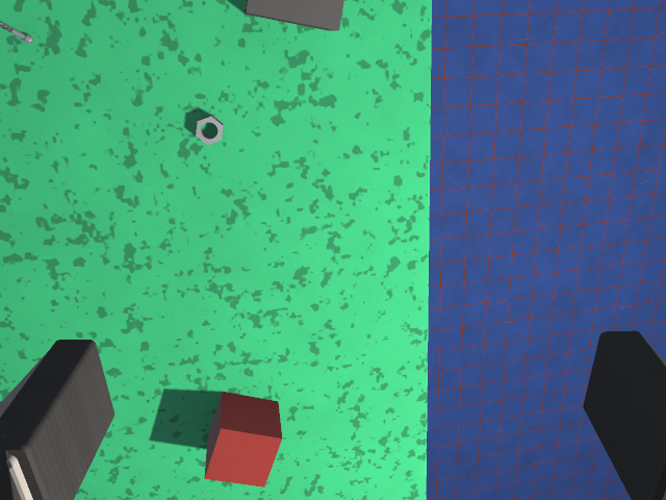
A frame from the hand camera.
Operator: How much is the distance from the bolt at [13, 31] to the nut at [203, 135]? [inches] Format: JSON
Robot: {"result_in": 4.7}
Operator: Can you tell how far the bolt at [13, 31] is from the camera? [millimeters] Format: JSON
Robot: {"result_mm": 337}
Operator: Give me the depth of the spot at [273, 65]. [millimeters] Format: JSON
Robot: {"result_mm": 368}
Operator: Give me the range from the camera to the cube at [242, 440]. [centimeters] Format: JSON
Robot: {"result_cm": 41.3}
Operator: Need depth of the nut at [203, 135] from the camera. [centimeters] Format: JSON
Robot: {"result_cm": 37.0}
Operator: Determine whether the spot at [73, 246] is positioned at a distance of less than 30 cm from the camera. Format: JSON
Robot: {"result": false}
